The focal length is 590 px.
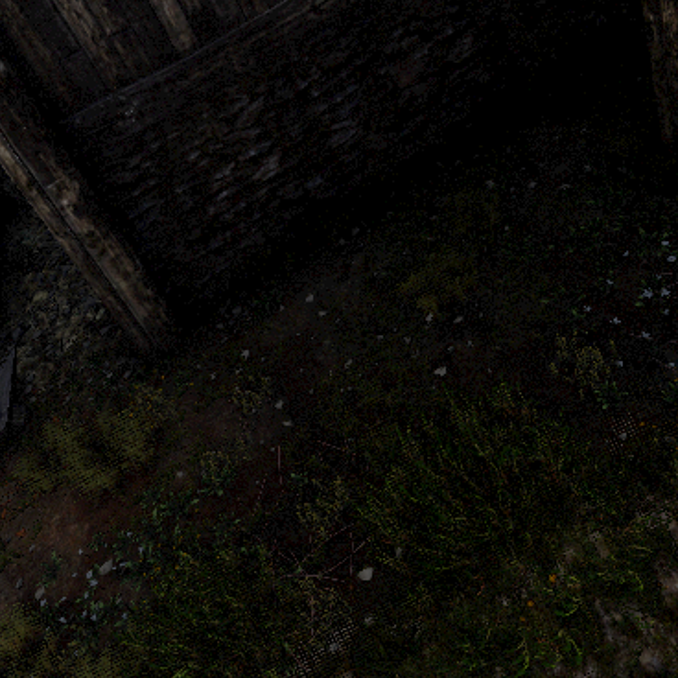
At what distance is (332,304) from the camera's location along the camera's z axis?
6.04m

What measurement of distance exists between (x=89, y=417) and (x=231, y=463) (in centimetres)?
225

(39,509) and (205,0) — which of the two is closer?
(205,0)

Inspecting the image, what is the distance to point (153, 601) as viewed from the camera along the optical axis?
4814 millimetres

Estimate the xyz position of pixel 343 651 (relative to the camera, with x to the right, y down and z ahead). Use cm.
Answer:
(2, 186, 393)

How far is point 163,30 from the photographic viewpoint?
5036 mm

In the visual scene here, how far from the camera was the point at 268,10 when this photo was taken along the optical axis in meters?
5.15

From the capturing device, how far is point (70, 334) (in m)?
7.50

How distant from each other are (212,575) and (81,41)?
4.52 metres

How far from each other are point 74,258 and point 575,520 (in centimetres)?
490

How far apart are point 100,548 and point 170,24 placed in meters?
4.67

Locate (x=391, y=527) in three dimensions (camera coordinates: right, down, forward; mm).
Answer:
(341, 1217, 4175)

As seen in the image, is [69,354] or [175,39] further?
[69,354]

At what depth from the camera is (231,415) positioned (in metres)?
5.74

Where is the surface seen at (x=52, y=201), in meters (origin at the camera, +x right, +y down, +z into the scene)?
(-2.67, -1.30, 5.30)

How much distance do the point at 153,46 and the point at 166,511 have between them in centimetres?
413

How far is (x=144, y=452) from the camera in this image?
5.75 meters

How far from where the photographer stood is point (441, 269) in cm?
555

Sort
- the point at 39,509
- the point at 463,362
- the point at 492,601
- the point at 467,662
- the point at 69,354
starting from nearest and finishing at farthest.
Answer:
the point at 467,662, the point at 492,601, the point at 463,362, the point at 39,509, the point at 69,354

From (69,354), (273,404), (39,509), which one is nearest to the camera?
(273,404)

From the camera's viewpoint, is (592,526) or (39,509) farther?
(39,509)

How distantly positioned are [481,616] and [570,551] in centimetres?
71

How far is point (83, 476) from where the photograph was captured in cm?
597
